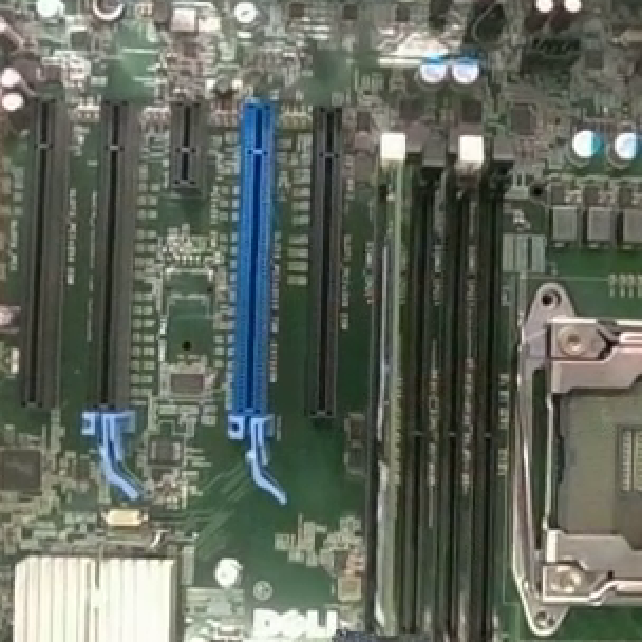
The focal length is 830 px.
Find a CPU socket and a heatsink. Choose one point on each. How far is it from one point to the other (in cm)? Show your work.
CPU socket: pixel (638, 478), depth ≈ 24.8 cm
Heatsink: pixel (89, 619), depth ≈ 23.6 cm
Offset in the image plane ≈ 16.5 cm
Depth offset = 24.8 - 23.6 = 1.2 cm
Straight-line distance = sqrt(offset in the image plane^2 + depth offset^2) = sqrt(16.5^2 + 1.2^2) = 16.5 cm
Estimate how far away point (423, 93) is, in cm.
25.3
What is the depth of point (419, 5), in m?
0.255
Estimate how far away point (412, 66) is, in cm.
25.4
